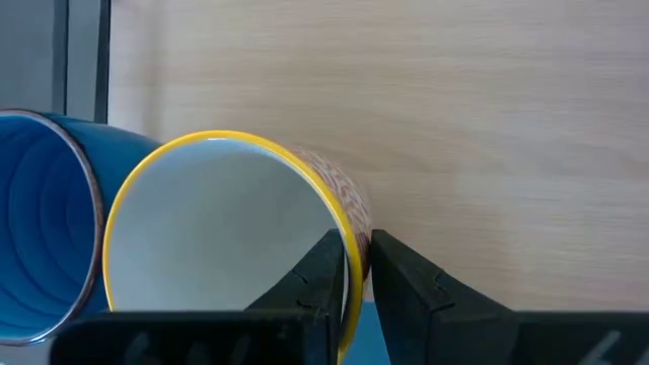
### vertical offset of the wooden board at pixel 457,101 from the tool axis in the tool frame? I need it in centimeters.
3.7 cm up.

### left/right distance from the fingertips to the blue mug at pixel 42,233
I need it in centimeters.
14.7 cm to the left.

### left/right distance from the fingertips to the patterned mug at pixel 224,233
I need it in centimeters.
5.3 cm to the left.

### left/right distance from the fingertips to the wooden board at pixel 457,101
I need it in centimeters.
6.0 cm to the right.

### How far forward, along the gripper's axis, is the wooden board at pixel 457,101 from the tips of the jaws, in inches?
3.4 in.

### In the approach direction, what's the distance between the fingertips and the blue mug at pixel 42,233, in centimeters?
4.2 cm.

